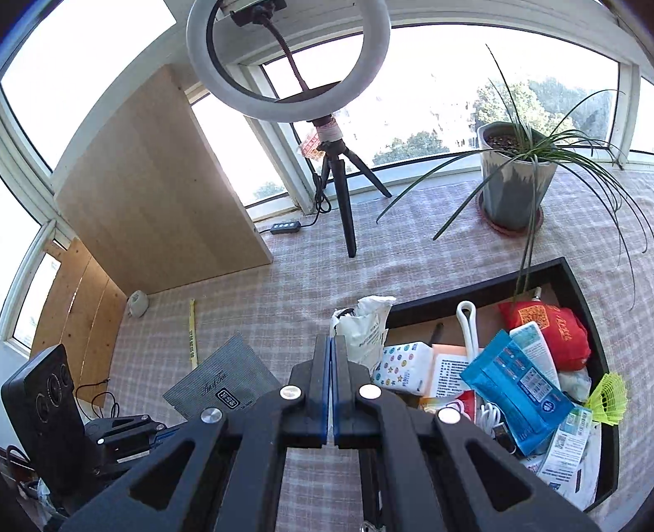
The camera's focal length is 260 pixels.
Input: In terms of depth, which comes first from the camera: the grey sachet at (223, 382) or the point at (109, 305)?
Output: the grey sachet at (223, 382)
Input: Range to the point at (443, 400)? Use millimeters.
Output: 216 millimeters
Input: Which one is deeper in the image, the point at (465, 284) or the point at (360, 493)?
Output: the point at (465, 284)
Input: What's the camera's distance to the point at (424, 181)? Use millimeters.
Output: 472 millimeters
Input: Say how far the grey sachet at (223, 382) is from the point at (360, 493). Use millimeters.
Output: 238 millimeters
